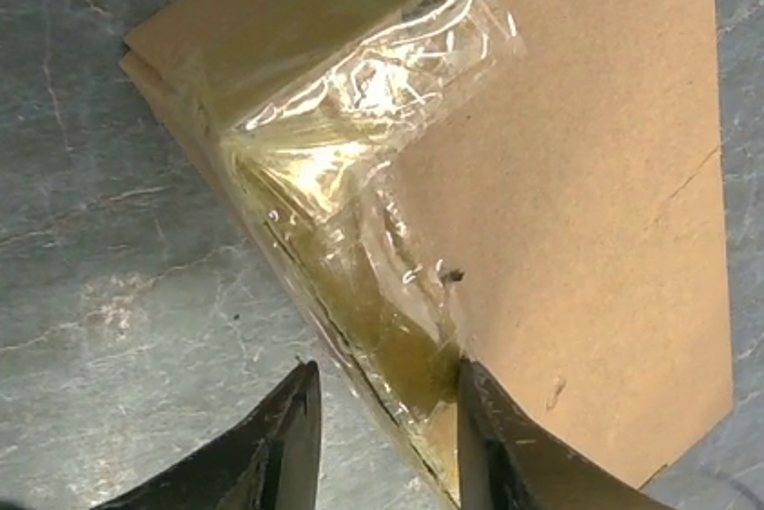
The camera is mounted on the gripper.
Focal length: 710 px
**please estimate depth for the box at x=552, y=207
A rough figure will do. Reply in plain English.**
From the viewpoint of this photo, the box is 13 centimeters away.

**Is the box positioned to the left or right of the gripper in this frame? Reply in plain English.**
With respect to the fingers, the box is located on the right.

